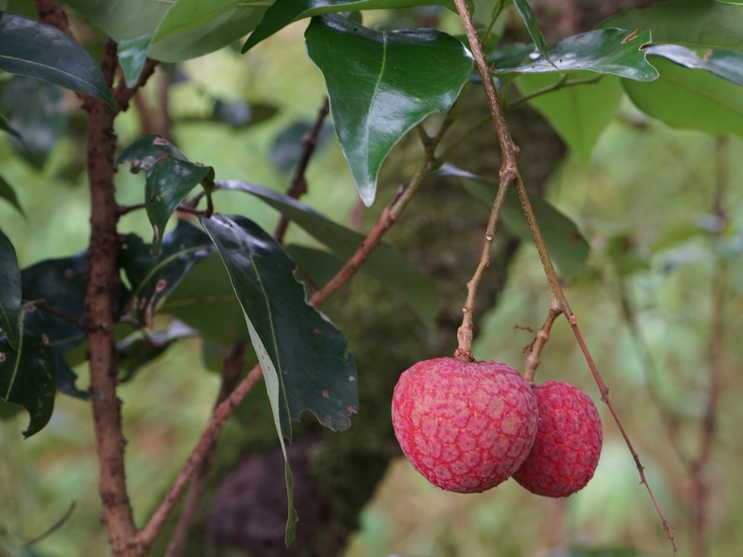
Prompt: closest to cam between the brown branch near (302, 165) and the pair of lychee fruit?
Response: pair of lychee fruit

Prompt: closest to cam between pixel (286, 443) and the leaf with holes near (286, 335)?
Response: leaf with holes near (286, 335)

Prompt: closest to cam between pixel (367, 130) and pixel (323, 356)?
Response: pixel (367, 130)

Prompt: closest to cam between the bright green leaf near (383, 86) and pixel (687, 16)?
Response: bright green leaf near (383, 86)

